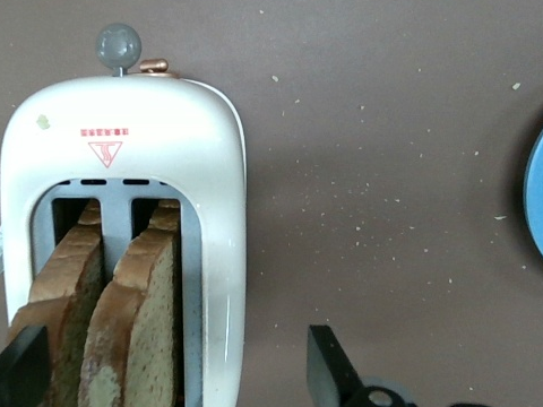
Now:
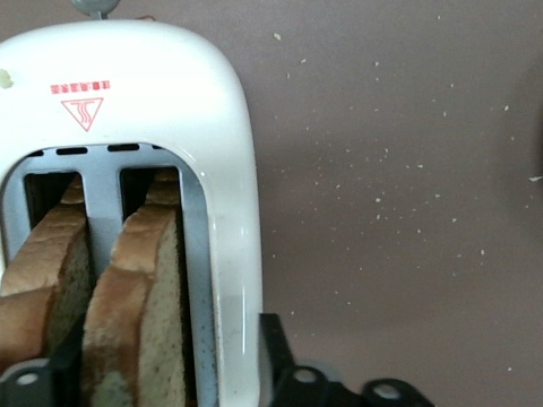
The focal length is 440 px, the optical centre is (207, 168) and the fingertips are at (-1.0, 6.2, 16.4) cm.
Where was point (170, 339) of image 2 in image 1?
[158, 344]
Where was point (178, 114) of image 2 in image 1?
[182, 158]
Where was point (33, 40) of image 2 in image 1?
[67, 90]
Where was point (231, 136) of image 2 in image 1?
[225, 178]
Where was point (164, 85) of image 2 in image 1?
[172, 134]
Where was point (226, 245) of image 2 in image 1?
[216, 267]
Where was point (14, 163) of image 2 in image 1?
[45, 189]
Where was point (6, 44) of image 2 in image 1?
[45, 91]
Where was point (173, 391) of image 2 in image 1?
[159, 388]
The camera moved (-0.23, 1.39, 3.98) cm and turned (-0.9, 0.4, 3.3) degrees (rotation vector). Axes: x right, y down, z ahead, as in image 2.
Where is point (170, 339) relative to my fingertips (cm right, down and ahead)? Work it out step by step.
In image 1: (158, 344)
Lens distortion: small
Corrected for the turn = (158, 344) rotated by (0.9, -0.4, -3.3) degrees = (165, 339)
Disparity in x = 165 - 170 = -5 px, too small to triangulate
Estimated depth: about 16.8 cm
Right of the camera = (x - centre x) * depth / focal length = (170 - 207) * 16.8 / 440 = -1.4 cm
Down from the camera = (y - centre y) * depth / focal length = (339 - 168) * 16.8 / 440 = 6.5 cm
Offset = (right, down, depth) - fingertips = (-1.4, 6.5, 16.8) - (-1.0, 6.2, 16.4) = (-0.4, 0.3, 0.4) cm
Is that point where the fingertips would close? yes
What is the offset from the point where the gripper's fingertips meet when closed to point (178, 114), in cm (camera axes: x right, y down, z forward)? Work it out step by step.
In image 1: (182, 158)
Lens distortion: small
Corrected for the turn = (182, 158) rotated by (0.9, -0.4, -3.3) degrees = (178, 153)
Disparity in y = 153 - 114 = 39 px
Pixels from centre = 153 - 168 = -15 px
Depth = (focal length * move down - pixels from centre * move ahead) / disparity = (440 * 1.39 - (-15) * 3.98) / 39 = (611.6 - (-59.7)) / 39 = 671.3 / 39 = 17.2 cm
Right of the camera = (x - centre x) * depth / focal length = (178 - 207) * 17.2 / 440 = -1.1 cm
Down from the camera = (y - centre y) * depth / focal length = (114 - 168) * 17.2 / 440 = -2.1 cm
Offset = (right, down, depth) - fingertips = (-1.1, -2.1, 17.2) - (-1.0, 6.2, 16.4) = (-0.1, -8.3, 0.8) cm
Is that point where the fingertips would close? no
